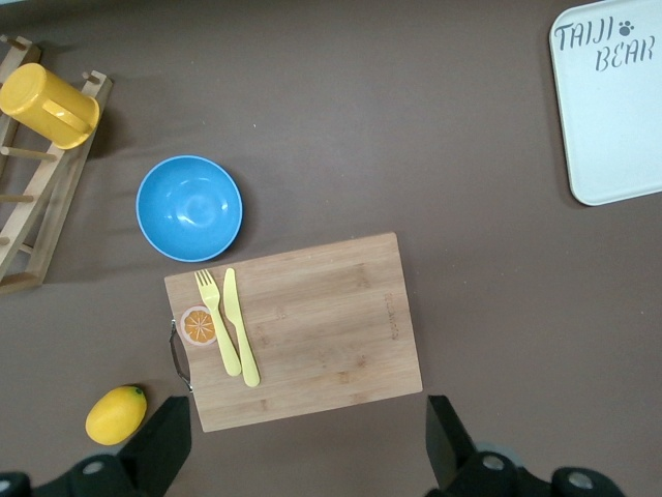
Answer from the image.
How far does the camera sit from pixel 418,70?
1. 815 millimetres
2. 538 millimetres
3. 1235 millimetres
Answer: 2
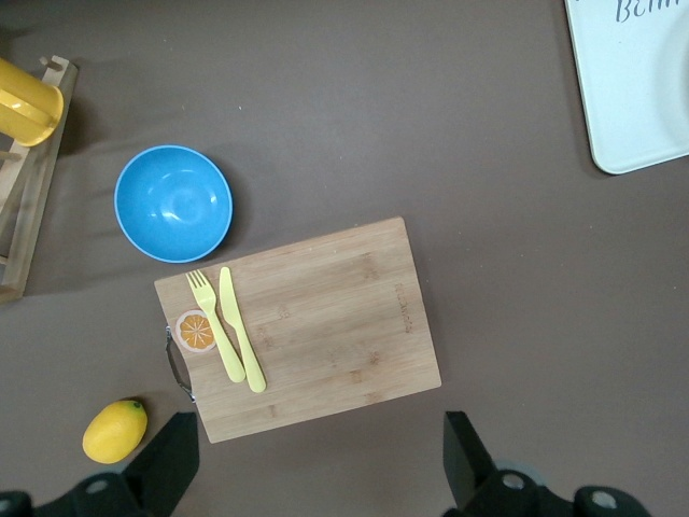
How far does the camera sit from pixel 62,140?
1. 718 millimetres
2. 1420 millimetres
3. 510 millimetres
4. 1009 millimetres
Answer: 3
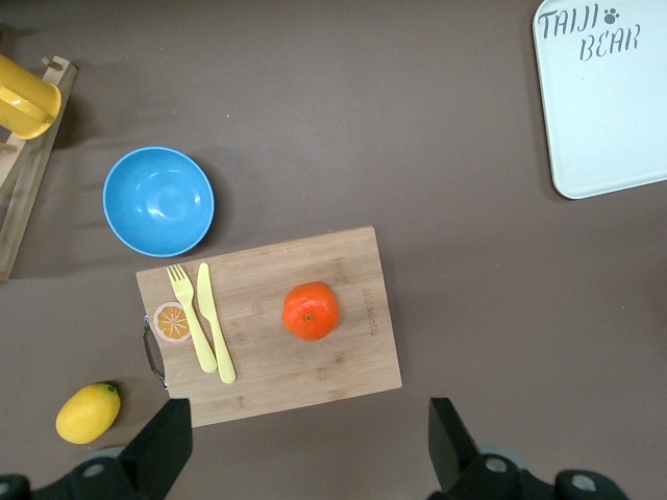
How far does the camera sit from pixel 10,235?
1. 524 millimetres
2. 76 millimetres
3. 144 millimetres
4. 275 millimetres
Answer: 1
